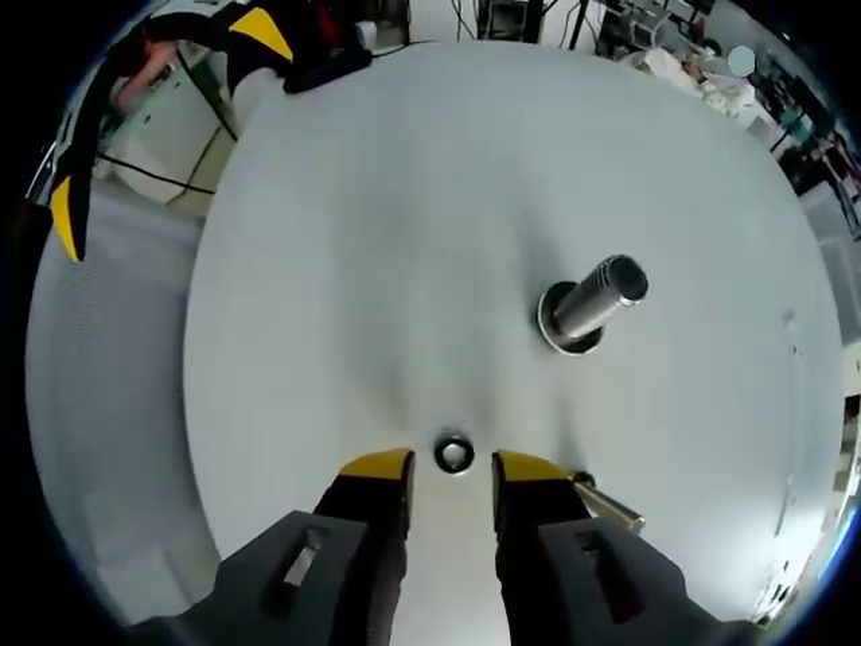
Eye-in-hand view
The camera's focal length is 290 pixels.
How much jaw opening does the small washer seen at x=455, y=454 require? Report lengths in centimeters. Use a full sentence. The small washer seen at x=455, y=454 measures 1.9 cm across.
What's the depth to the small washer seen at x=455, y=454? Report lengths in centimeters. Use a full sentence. Looking through the camera, the small washer seen at x=455, y=454 is about 12.8 cm away.
